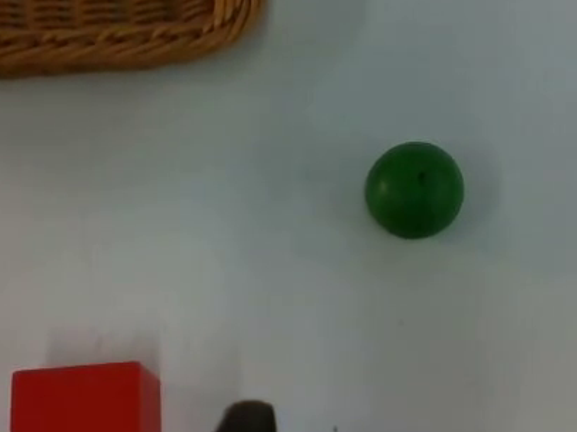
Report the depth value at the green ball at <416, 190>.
Depth: 37.7 centimetres.
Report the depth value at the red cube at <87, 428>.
Depth: 33.1 centimetres.
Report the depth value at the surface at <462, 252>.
Depth: 40.2 centimetres.
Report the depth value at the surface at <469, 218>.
Depth: 40.8 centimetres.
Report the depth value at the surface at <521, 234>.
Depth: 40.4 centimetres.
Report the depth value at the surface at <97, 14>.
Depth: 43.8 centimetres.
